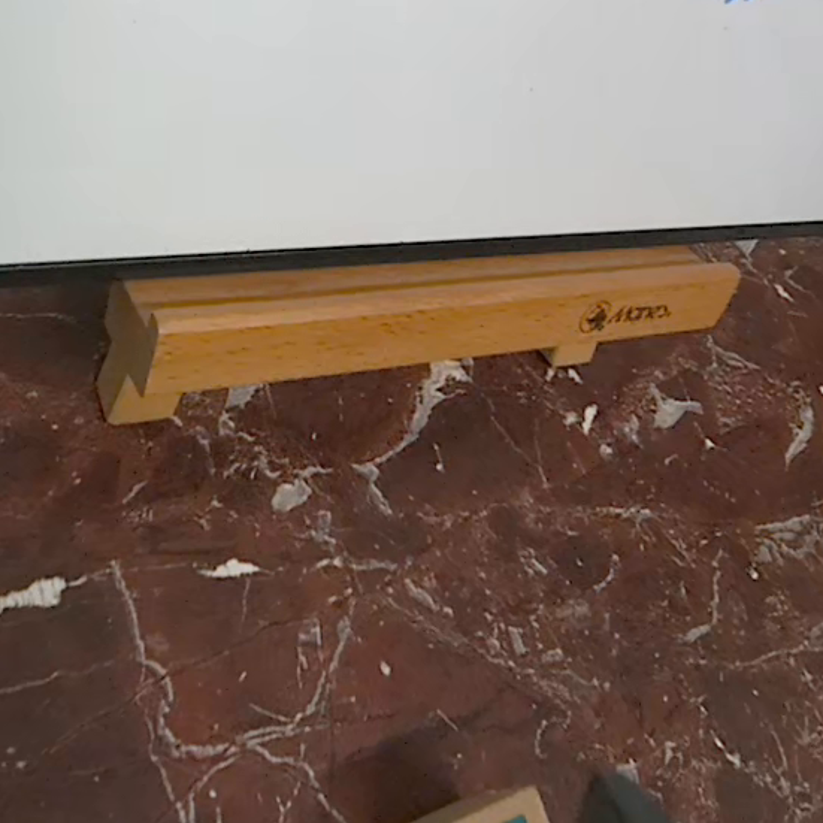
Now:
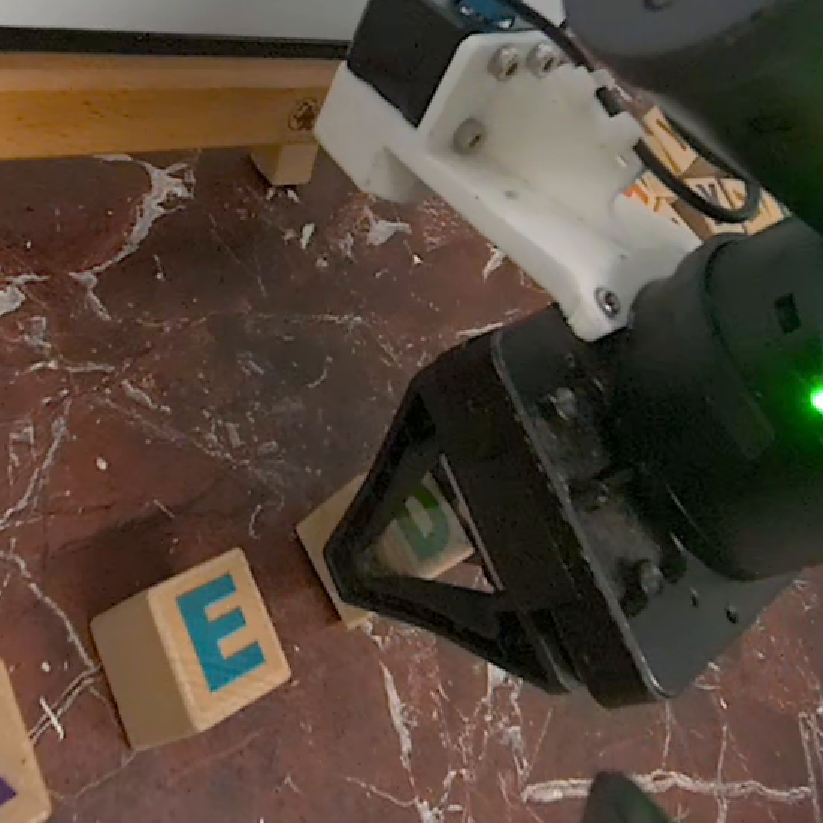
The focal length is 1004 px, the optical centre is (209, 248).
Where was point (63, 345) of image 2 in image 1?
[347, 541]
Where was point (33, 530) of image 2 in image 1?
[321, 738]
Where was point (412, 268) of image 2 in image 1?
[704, 452]
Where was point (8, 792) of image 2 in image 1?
out of view
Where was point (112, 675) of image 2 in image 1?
out of view
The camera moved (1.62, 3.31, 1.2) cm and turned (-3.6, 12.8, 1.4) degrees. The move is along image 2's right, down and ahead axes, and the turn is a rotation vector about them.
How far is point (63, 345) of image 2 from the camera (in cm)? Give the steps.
Match in image 1: (347, 541)
Lens distortion: small, but non-square pixels can throw off triangulation
Depth by eye ~ 26.9 cm
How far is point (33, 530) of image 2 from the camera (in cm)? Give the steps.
Match in image 1: (321, 738)
Lens distortion: small, but non-square pixels can throw off triangulation
Depth by eye ~ 24.1 cm
